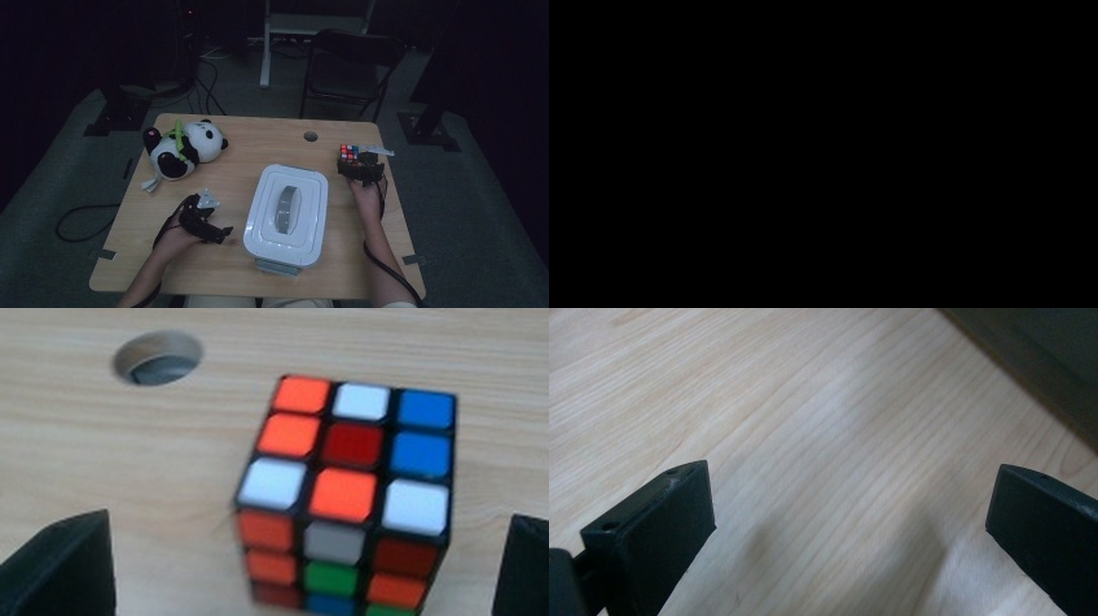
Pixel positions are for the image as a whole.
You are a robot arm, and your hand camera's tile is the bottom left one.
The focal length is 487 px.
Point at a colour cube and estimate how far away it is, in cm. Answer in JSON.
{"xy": [347, 503], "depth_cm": 12.7}
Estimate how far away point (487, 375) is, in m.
0.23
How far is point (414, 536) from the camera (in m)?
0.12
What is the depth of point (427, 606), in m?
0.17
